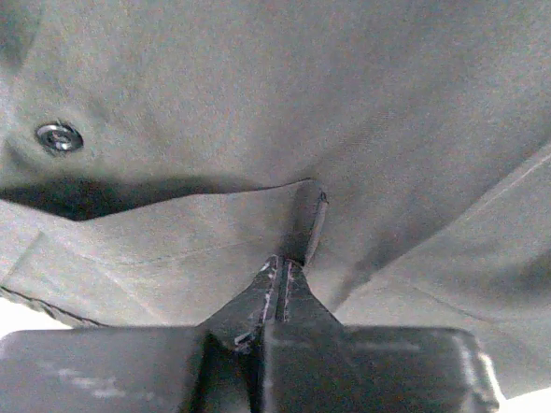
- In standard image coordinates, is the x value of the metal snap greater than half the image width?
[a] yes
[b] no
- b
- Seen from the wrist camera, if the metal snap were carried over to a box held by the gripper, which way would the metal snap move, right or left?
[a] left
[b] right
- b
